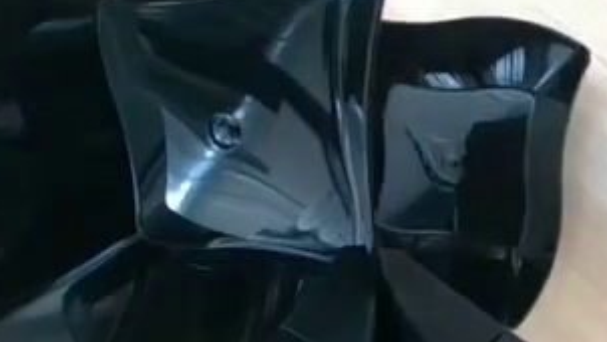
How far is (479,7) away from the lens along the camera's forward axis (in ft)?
0.810

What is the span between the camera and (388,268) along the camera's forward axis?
0.319 feet

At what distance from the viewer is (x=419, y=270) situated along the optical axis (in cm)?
9.7

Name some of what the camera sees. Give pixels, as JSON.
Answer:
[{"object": "wavy-edged square plate", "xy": [191, 139]}]

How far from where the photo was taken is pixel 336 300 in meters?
0.085

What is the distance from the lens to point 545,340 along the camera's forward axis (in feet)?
0.752

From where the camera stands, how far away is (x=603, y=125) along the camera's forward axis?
0.222m

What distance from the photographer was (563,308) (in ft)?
0.742
